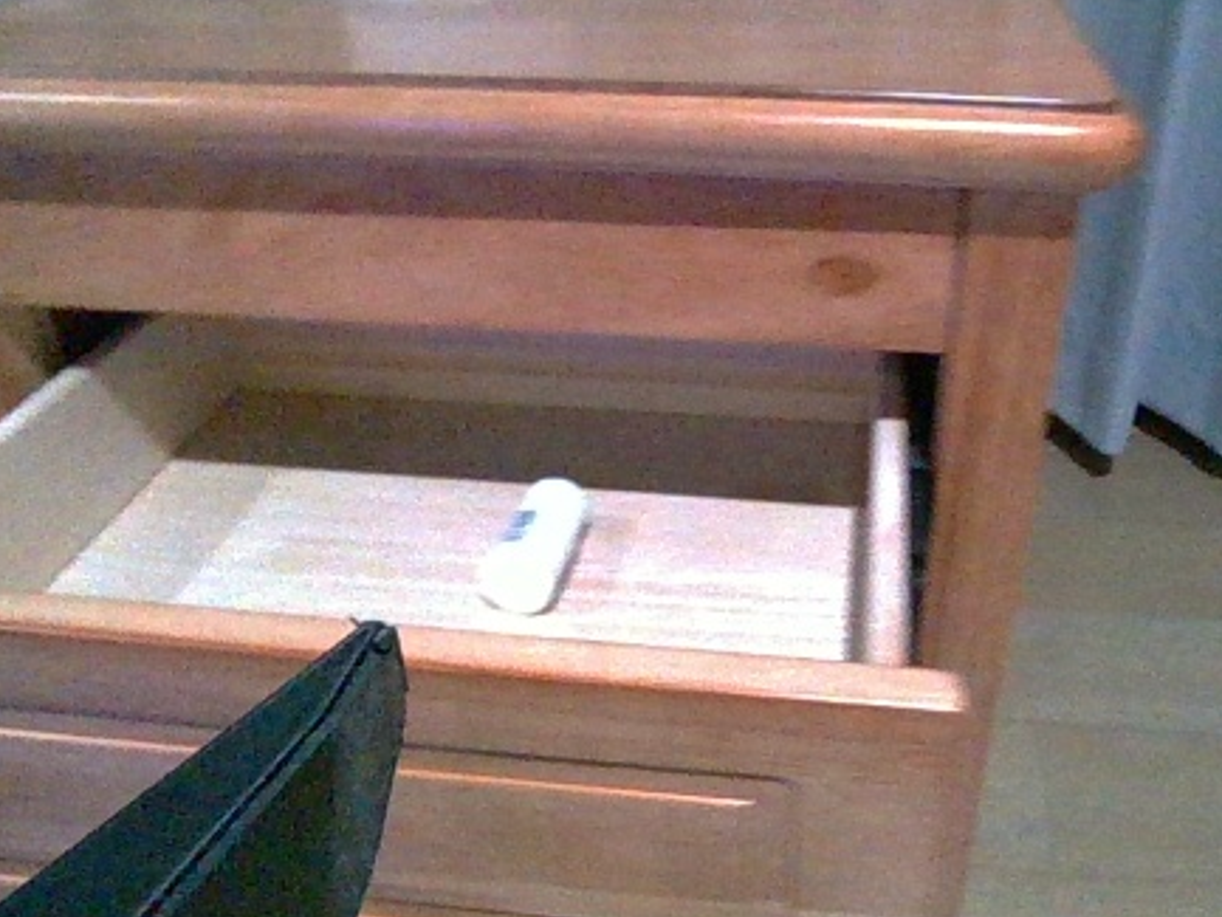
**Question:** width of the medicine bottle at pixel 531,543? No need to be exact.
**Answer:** 3 centimeters

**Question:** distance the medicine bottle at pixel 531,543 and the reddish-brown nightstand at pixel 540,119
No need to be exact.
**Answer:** 18 centimeters

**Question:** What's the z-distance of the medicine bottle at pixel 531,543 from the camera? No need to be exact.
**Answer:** 46 centimeters

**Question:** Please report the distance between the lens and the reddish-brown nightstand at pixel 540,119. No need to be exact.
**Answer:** 36 centimeters

